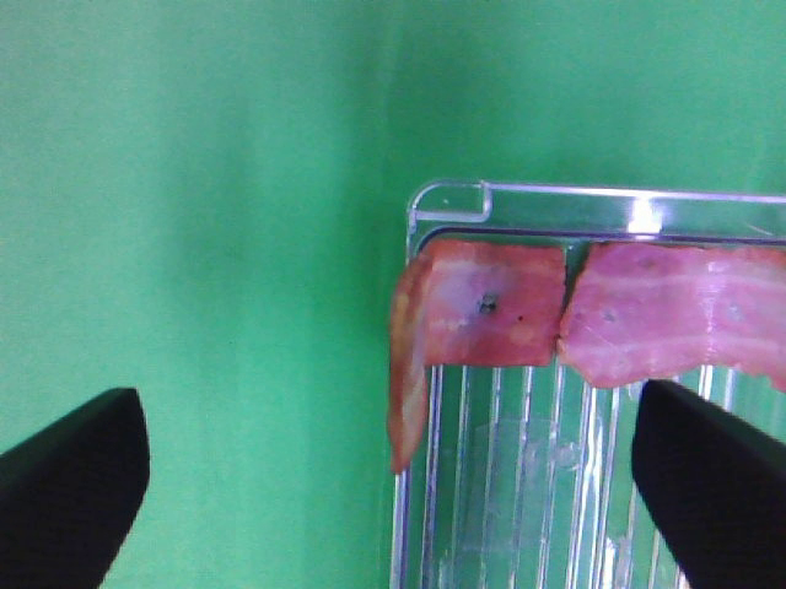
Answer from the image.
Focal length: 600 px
- I need the approach-axis distance from the fingertips to the slice at column 475, row 303.
- 8.8 centimeters
- The gripper needs to line up with the slice at column 475, row 303; what side-to-side move does that take?
- right: 3.1 centimeters
